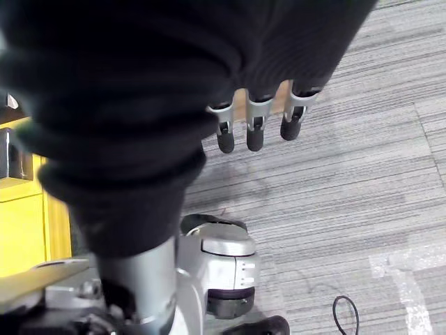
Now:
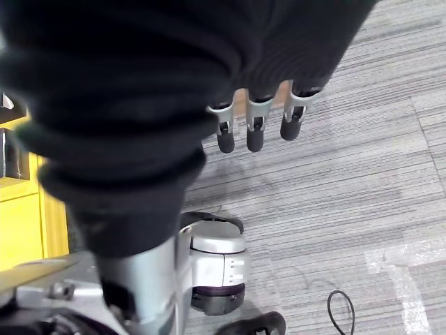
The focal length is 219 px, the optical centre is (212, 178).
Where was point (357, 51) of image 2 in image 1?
[361, 57]
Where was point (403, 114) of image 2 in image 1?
[407, 119]
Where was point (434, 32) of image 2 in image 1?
[437, 39]
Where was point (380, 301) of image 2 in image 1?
[385, 306]
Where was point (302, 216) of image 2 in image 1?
[307, 220]
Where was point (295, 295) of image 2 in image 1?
[299, 299]
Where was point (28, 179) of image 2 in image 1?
[31, 179]
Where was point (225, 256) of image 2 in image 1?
[236, 259]
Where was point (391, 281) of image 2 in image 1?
[395, 286]
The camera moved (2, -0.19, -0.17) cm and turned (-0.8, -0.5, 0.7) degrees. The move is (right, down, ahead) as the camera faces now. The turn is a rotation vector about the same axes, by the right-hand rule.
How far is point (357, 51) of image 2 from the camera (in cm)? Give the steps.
In image 1: (361, 57)
Lens distortion: small
With the camera's turn undone = (361, 57) rotated by (0.8, 0.5, -0.7) degrees = (363, 50)
Parallax in x = 363 - 357 = 6 px, too small to triangulate
Depth by eye ≈ 67.7 cm
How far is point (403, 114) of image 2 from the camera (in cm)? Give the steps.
In image 1: (407, 119)
Lens distortion: small
With the camera's turn undone = (407, 119) rotated by (0.8, 0.5, -0.7) degrees = (410, 113)
Parallax in x = 410 - 403 = 7 px, too small to triangulate
Depth by eye ≈ 63.3 cm
